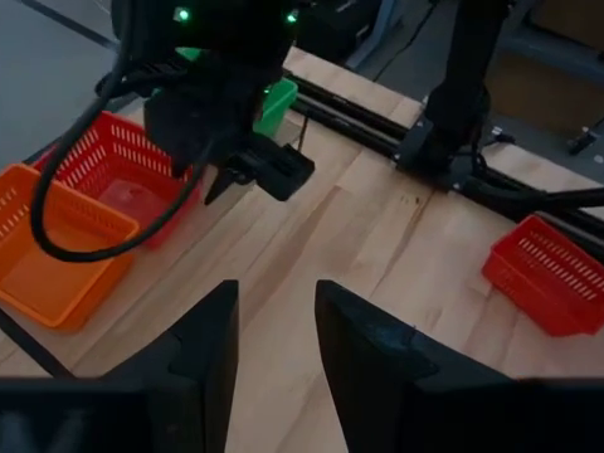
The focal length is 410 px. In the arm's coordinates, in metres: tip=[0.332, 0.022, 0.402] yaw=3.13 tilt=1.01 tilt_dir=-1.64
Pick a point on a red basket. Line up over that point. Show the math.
Red basket: at (115, 167)
Where the gripper would land: below the picture
Error right in the picture ≈ -0.147 m
Error up in the picture ≈ 0.316 m
Picture right, in the arm's axes = (cos(yaw), sin(yaw)) = (cos(3.13), sin(3.13)) = (-1.000, 0.012)
Picture up, in the arm's axes = (-sin(yaw), cos(yaw)) = (-0.012, -1.000)
Move = error right * picture right + error up * picture up = -0.147 * (-1.000, 0.012) + 0.316 * (-0.012, -1.000) = (0.143, -0.318) m
Target = tip + move = (0.332, 0.022) + (0.143, -0.318) = (0.475, -0.296) m
Distance to move = sqrt(0.143^2 + (-0.318)^2) = 0.349 m
Already lined up (within 0.02 m)? 0.349 >= 0.02, so no
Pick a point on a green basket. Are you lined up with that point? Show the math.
Green basket: at (281, 98)
Where the gripper would land: below the picture
Error right in the picture ≈ 0.050 m
Error up in the picture ≈ 0.366 m
Picture right, in the arm's axes = (cos(yaw), sin(yaw)) = (cos(3.13), sin(3.13)) = (-1.000, 0.012)
Picture up, in the arm's axes = (-sin(yaw), cos(yaw)) = (-0.012, -1.000)
Move = error right * picture right + error up * picture up = 0.050 * (-1.000, 0.012) + 0.366 * (-0.012, -1.000) = (-0.054, -0.365) m
Target = tip + move = (0.332, 0.022) + (-0.054, -0.365) = (0.278, -0.343) m
Distance to move = sqrt((-0.054)^2 + (-0.365)^2) = 0.369 m
Lined up (within 0.02 m)? 0.369 >= 0.02, so no
